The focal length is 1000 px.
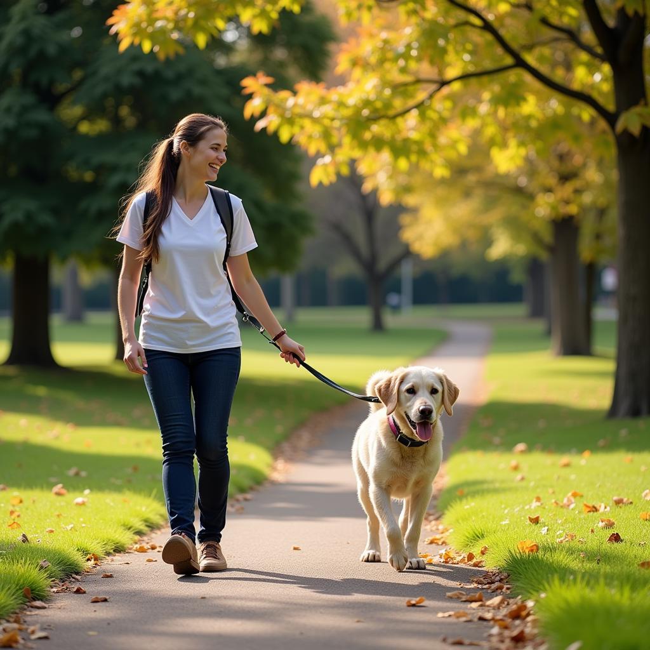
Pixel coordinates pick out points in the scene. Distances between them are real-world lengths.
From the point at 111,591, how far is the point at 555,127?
1042 centimetres

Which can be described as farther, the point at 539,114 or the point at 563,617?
the point at 539,114

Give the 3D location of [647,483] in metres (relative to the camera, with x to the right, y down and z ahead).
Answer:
(2.73, 1.34, 8.45)

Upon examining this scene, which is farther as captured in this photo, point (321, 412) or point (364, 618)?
point (321, 412)

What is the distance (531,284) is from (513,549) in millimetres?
57464

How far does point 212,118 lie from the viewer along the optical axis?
581cm

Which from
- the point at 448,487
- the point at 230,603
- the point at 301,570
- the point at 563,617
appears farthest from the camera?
the point at 448,487

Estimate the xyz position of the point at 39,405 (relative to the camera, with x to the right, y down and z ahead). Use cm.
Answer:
(-479, 135, 1677)

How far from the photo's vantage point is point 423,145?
13.1 meters

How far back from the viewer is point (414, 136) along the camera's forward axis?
13.3m

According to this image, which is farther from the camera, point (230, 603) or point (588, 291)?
point (588, 291)

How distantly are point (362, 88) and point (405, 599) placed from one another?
335 inches

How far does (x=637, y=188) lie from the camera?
1235 cm

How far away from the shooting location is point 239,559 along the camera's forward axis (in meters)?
6.21

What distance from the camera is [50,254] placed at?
1825 cm

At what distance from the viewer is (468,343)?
126 feet

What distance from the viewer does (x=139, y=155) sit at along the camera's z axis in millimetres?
17000

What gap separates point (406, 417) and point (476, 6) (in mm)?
9538

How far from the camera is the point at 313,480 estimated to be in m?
10.6

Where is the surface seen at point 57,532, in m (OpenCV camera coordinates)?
(-1.76, 1.36, 6.57)

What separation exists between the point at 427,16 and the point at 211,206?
8135 millimetres

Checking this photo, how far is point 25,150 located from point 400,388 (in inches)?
546

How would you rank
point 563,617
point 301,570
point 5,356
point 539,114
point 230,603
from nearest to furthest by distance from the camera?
point 563,617 < point 230,603 < point 301,570 < point 539,114 < point 5,356
